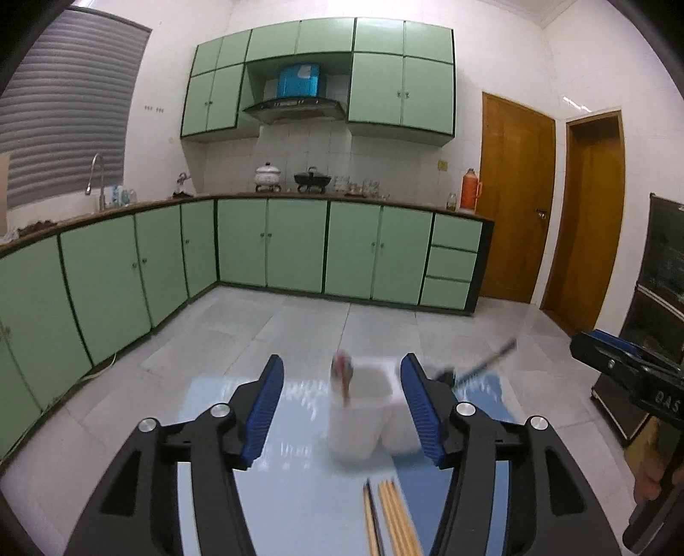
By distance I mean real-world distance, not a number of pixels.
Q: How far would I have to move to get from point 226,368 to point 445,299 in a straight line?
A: About 157 cm.
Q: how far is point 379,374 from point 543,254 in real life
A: It's about 281 cm.
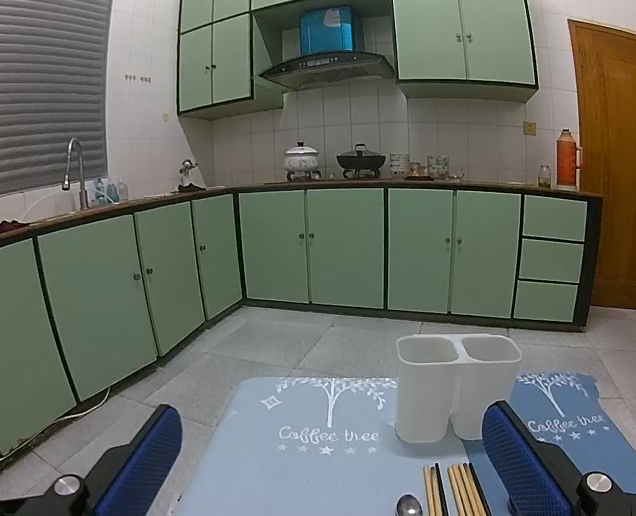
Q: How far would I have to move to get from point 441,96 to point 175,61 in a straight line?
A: About 189 cm.
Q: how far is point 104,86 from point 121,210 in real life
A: It's about 103 cm.
